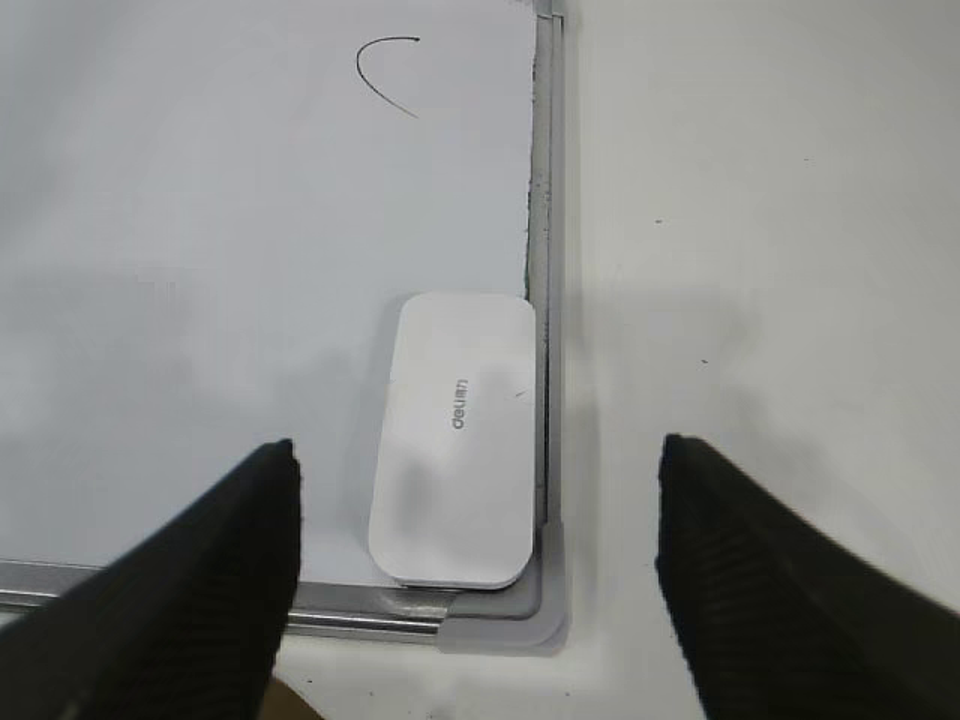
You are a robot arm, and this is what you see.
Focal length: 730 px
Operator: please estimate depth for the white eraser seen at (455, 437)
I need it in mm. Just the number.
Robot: 291
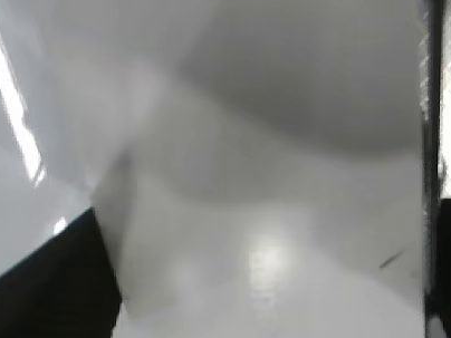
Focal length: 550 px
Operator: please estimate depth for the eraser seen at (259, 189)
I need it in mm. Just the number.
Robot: 95
